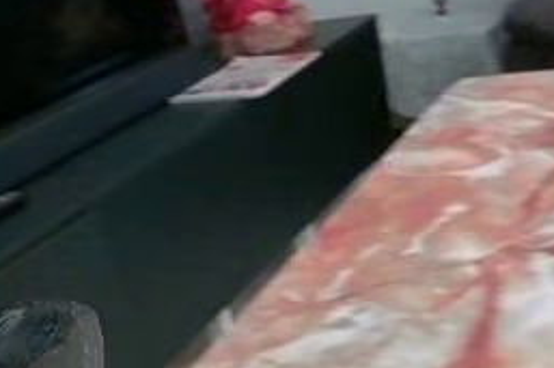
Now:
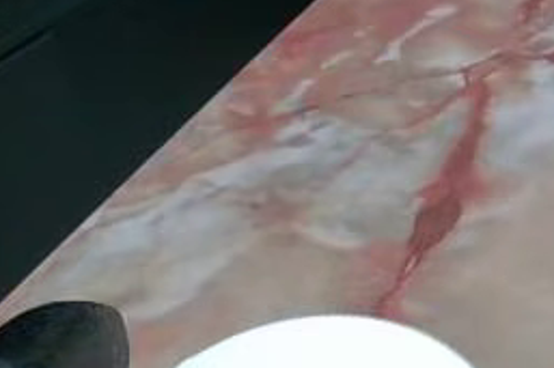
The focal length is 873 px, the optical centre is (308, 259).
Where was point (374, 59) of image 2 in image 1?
[401, 251]
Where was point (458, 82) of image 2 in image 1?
[473, 272]
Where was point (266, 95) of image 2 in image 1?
[312, 284]
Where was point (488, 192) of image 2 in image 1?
[503, 367]
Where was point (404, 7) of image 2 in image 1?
[423, 204]
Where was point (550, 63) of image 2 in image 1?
[549, 255]
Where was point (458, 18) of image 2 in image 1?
[469, 215]
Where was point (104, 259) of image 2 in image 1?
out of view
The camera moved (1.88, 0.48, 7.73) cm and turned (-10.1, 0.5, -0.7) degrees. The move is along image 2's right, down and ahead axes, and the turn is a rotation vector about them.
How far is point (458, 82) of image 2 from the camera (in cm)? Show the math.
Same point in image 1: (473, 272)
Lens distortion: small
Corrected for the turn = (473, 272) rotated by (10.1, -0.5, 0.7) degrees = (468, 119)
Shift in y = 119 - 82 = 37 px
Pixels from centre = 119 - 259 = -140 px
Depth = (focal length · move down - pixels from centre · move ahead) / shift = (873 · 0.48 - (-140) · 7.73) / 37 = (419.04 - (-1082.2)) / 37 = 1501.24 / 37 = 40.6 cm
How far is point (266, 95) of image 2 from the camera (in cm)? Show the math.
Same point in image 1: (312, 284)
Lens distortion: small
Corrected for the turn = (312, 284) rotated by (10.1, -0.5, 0.7) degrees = (305, 129)
Shift in x = 305 - 266 = 39 px
Pixels from centre = 305 - 308 = -3 px
Depth = (focal length · move right - pixels from centre · move ahead) / shift = (873 · 1.88 - (-3) · 7.73) / 39 = (1641.24 - (-23.19)) / 39 = 1664.43 / 39 = 42.7 cm
